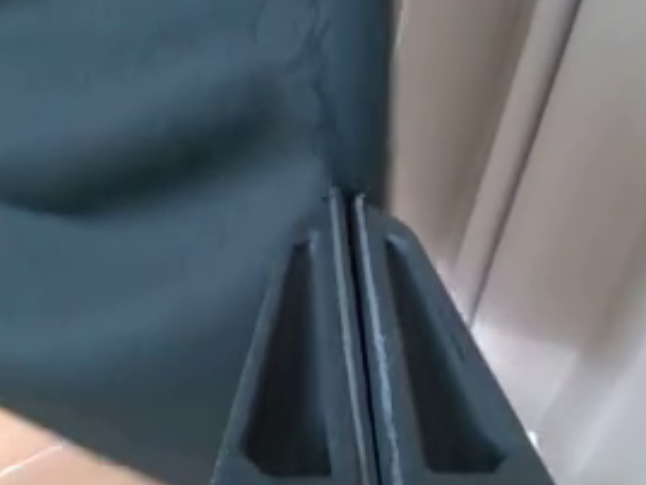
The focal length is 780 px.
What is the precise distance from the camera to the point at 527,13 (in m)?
0.772

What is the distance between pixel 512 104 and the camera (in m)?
0.852

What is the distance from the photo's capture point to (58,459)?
111.8cm

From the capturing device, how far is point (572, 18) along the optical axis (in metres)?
0.731

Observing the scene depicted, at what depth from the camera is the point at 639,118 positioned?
0.724 meters

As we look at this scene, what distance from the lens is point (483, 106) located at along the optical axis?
89.2cm

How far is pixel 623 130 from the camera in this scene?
0.746 metres

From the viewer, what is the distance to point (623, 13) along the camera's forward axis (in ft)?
2.233
